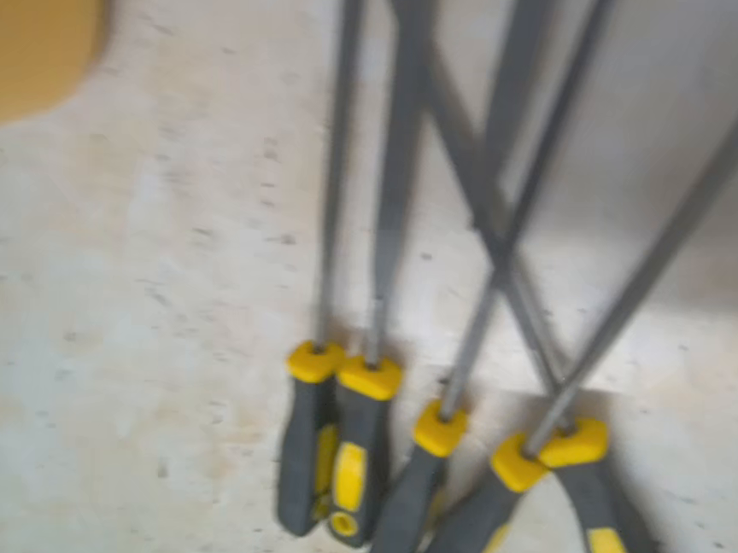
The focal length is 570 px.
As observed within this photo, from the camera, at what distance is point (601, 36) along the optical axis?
108mm

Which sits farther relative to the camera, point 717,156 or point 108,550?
point 108,550

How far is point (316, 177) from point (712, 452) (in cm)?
11.7

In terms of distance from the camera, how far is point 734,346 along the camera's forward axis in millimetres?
116

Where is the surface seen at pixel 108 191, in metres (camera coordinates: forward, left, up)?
(0.199, 0.083, 0.026)

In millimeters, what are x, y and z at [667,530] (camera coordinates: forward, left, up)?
(140, -77, -60)

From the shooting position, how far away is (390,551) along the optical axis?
6.80 inches

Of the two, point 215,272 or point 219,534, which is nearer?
point 215,272

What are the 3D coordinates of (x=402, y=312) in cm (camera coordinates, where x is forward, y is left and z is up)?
(15.7, -1.0, -0.9)

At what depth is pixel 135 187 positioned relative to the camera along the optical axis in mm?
192

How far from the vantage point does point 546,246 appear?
5.09 inches

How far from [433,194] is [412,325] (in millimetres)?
36

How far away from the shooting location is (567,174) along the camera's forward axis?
4.77 inches

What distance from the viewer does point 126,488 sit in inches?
10.41

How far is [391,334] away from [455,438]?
0.031 meters

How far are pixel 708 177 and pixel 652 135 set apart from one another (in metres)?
0.014

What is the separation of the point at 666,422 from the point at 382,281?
0.256 feet

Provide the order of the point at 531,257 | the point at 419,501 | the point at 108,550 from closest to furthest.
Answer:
1. the point at 531,257
2. the point at 419,501
3. the point at 108,550

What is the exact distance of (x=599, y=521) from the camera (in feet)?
0.450

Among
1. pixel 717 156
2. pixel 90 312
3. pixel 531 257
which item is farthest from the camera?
pixel 90 312

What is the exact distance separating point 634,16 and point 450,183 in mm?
52

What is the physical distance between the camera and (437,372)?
0.521 feet
